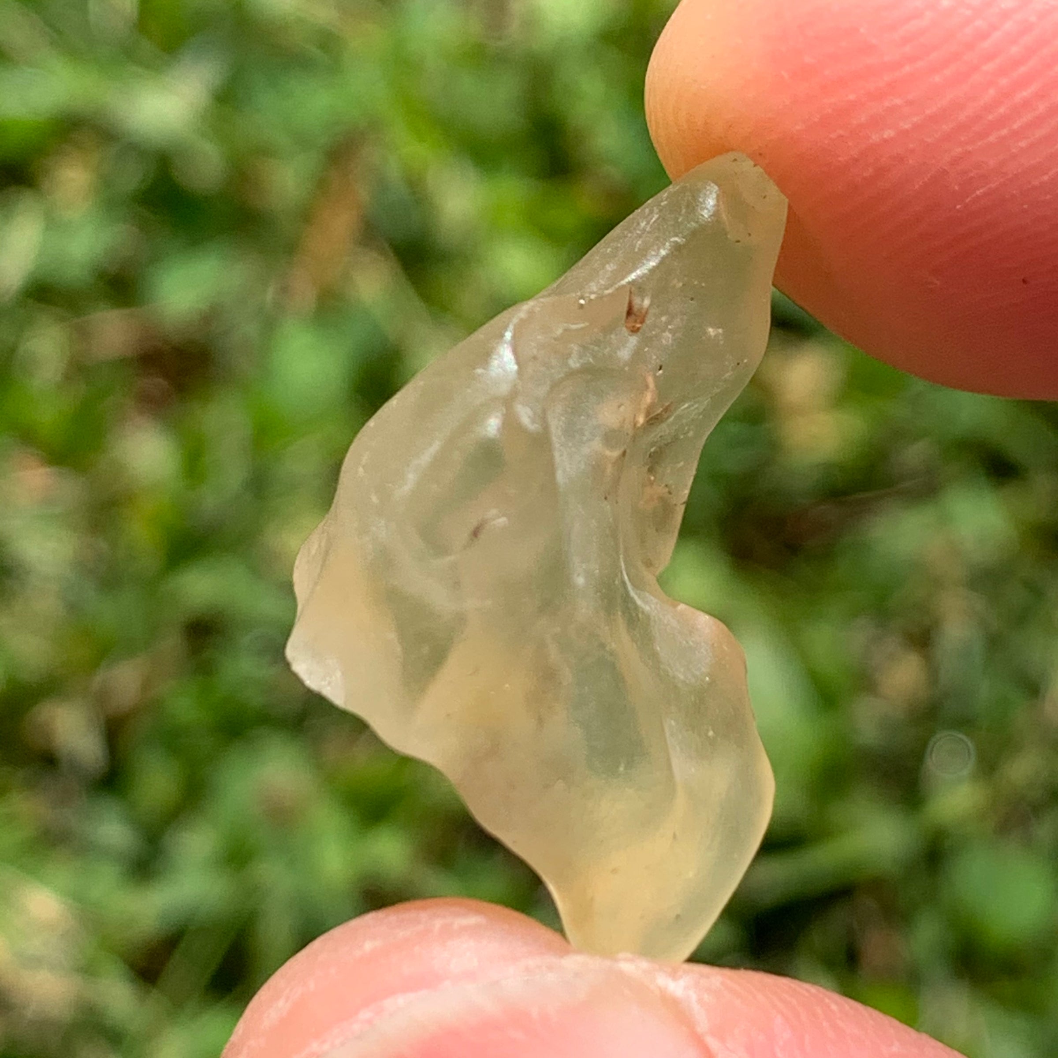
depth from camera for the translucent glass specimen
Answer in millimetres.
=> 71
depth from camera for the spot at pixel (x=691, y=731)
Answer in millimetres.
=> 73
depth from camera for the spot at pixel (x=943, y=338)
Answer in millimetres.
=> 77
depth from camera for the spot at pixel (x=613, y=893)
Answer in millimetres.
=> 73
depth from camera for the spot at pixel (x=384, y=637)
Answer in millimetres.
=> 69
Taking depth into account, what's the distance between the spot at pixel (x=613, y=893) and the translucent glass specimen at (x=566, y=574)? Answer in millimetres.
=> 13
